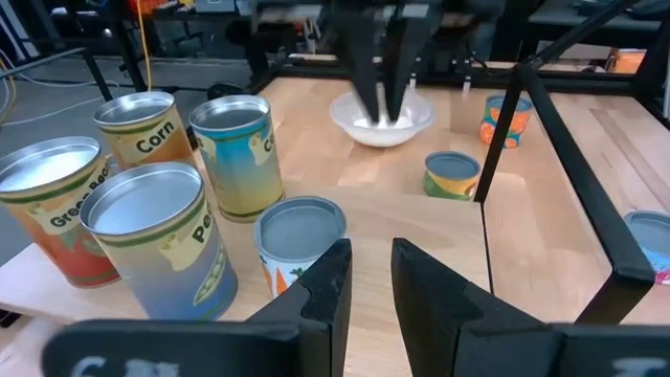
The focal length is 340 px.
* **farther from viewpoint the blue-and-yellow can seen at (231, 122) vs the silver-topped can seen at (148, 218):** the blue-and-yellow can
